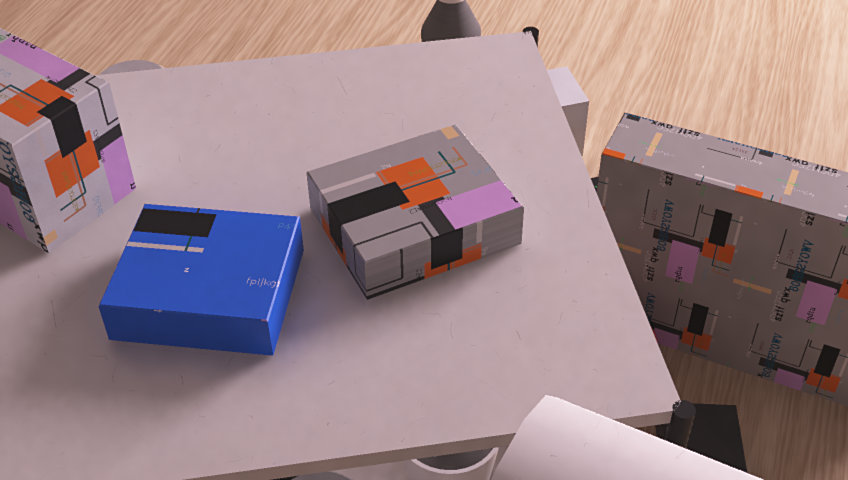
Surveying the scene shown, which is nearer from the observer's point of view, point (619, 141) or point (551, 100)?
point (551, 100)

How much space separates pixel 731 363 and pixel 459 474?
29.6cm

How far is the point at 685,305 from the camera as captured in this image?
0.914 metres

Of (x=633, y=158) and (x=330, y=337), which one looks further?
(x=633, y=158)

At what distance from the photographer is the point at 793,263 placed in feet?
2.746

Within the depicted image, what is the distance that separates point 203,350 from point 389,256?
101 mm

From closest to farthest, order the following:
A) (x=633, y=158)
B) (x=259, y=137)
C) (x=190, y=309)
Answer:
(x=190, y=309) → (x=259, y=137) → (x=633, y=158)

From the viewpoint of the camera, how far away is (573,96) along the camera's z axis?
1.092 m

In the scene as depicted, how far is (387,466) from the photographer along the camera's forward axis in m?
0.862

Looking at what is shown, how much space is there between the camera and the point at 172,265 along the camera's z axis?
548 mm

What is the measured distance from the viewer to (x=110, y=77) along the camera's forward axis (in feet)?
2.303

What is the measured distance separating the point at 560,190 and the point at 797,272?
0.303 m

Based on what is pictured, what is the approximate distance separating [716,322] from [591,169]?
260 millimetres

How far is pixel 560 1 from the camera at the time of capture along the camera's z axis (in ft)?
4.389

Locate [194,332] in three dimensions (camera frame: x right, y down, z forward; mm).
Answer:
(-109, 44, 535)

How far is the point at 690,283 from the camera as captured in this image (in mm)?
896

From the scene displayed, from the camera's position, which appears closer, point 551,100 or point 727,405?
point 551,100

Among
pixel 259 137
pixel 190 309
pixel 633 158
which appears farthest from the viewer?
pixel 633 158

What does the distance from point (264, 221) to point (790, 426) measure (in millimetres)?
521

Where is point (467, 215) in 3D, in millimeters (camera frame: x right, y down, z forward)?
(22, -12, 569)

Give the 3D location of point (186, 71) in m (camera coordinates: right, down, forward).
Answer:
(-0.149, -0.106, 0.706)

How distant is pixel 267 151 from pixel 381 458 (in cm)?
22.0

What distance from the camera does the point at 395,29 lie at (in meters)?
1.299
